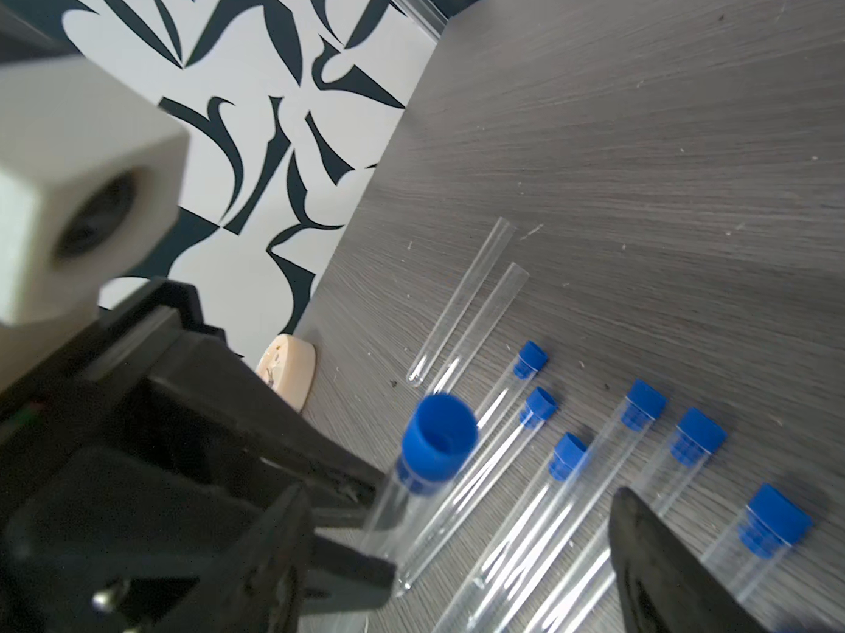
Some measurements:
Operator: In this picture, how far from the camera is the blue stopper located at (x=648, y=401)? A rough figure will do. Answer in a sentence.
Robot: The camera is 195 millimetres from the blue stopper located at (x=648, y=401).
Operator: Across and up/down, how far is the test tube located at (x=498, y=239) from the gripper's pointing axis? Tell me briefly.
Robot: You'd move 20 millimetres to the right and 47 millimetres down.
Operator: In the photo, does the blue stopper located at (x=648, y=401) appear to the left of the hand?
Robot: No
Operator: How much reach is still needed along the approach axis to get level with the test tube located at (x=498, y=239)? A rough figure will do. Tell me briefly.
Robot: 266 millimetres forward.
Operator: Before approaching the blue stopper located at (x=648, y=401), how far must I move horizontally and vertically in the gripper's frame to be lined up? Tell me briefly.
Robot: Move 83 millimetres to the right and 51 millimetres down.
